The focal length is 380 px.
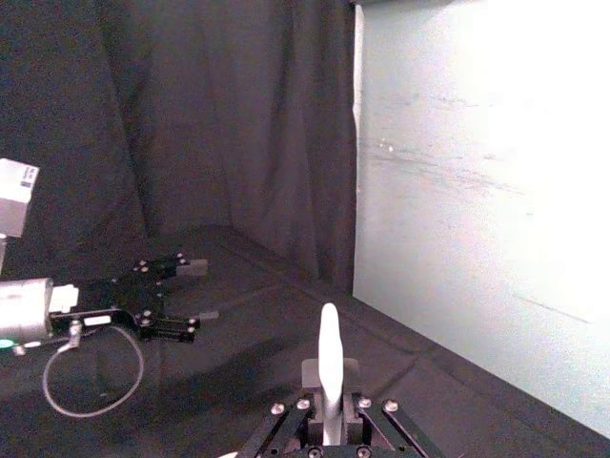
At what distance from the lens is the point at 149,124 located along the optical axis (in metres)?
0.702

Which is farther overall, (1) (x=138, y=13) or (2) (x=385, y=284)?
(2) (x=385, y=284)

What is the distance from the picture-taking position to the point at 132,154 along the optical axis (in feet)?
2.312

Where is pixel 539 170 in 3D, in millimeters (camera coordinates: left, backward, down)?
(-377, -596, -95)

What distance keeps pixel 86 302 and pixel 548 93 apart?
66.6 centimetres

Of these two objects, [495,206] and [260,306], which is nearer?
[260,306]

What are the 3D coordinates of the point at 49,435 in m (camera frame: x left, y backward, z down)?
(0.257, -0.374, 0.207)

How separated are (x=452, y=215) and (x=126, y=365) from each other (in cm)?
61.2

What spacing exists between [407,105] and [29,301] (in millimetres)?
683

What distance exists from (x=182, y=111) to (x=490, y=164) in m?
0.576

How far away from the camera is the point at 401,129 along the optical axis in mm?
766

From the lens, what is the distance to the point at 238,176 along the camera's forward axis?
815mm

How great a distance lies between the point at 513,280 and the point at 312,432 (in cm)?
67.3

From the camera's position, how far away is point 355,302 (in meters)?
0.569

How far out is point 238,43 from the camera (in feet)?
2.326

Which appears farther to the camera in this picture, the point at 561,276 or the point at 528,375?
the point at 528,375

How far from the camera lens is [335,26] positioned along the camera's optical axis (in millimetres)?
747

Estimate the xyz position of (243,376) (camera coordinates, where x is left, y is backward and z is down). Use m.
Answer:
(0.073, -0.445, 0.175)

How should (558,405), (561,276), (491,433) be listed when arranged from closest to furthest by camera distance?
(491,433)
(561,276)
(558,405)

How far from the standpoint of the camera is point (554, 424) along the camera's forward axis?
1.252ft

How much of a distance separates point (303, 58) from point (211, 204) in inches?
14.14

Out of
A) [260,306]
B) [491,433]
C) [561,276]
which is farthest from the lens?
[561,276]

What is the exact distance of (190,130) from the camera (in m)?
0.745
